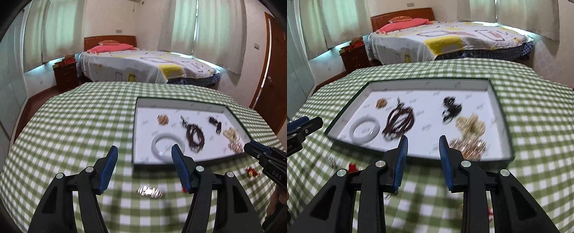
3D dist the spot at (x=411, y=35) to the tray at (x=430, y=83) (m): 0.617
dist the spot at (x=331, y=68) to the spot at (x=376, y=140) (m): 2.615
farther item, the spot at (x=481, y=144) vs the tray at (x=430, y=83): tray at (x=430, y=83)
the spot at (x=411, y=35) depth estimate (m): 0.729
real distance the spot at (x=321, y=90) to the spot at (x=378, y=92) (m): 0.388
camera range to the spot at (x=480, y=9) (m): 1.276
the spot at (x=481, y=144) distance from the spot at (x=480, y=9) (m): 1.987
